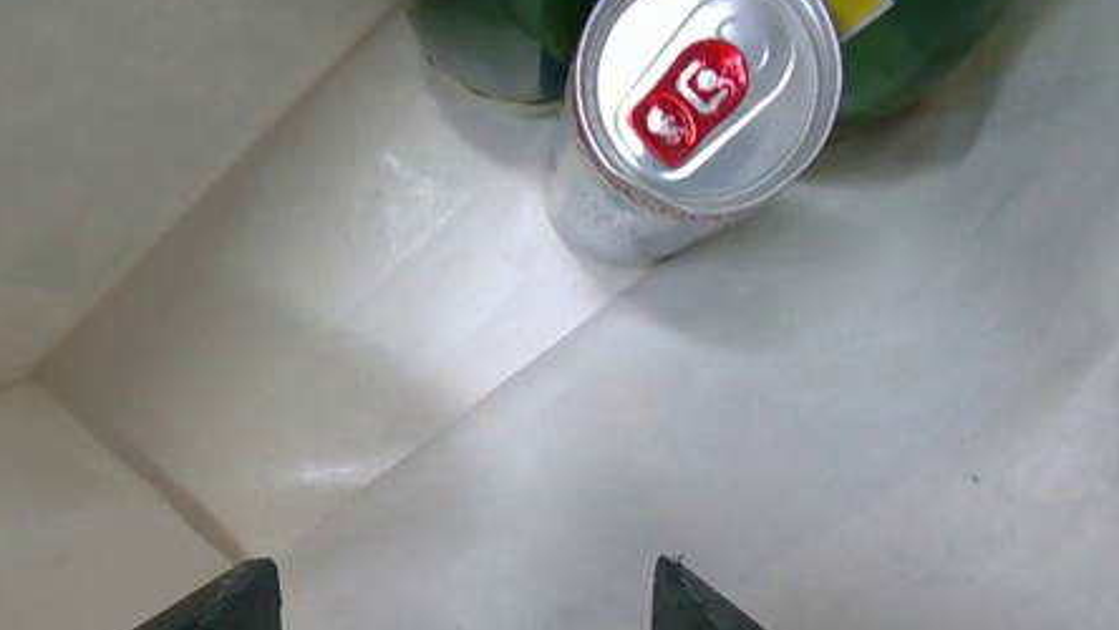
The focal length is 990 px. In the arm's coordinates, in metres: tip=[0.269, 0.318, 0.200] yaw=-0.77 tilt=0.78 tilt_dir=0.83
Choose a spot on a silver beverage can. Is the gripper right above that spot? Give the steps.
Silver beverage can: pixel (704, 91)
Where the gripper would land: (492, 490)
Error right in the picture ≈ 0.044 m
Error up in the picture ≈ 0.086 m
Picture right, in the arm's axes = (cos(yaw), sin(yaw)) = (cos(-0.77), sin(-0.77)) = (0.718, -0.696)
Picture up, in the arm's axes = (-sin(yaw), cos(yaw)) = (0.696, 0.718)
Move = error right × picture right + error up × picture up = 0.044 × (0.718, -0.696) + 0.086 × (0.696, 0.718) = (0.091, 0.031) m
New position = tip + move = (0.269, 0.318) + (0.091, 0.031) = (0.360, 0.349) m
Distance to move = √(0.091² + 0.031²) = 0.096 m
Lined up (within 0.02 m)? 0.096 ≥ 0.02, so no
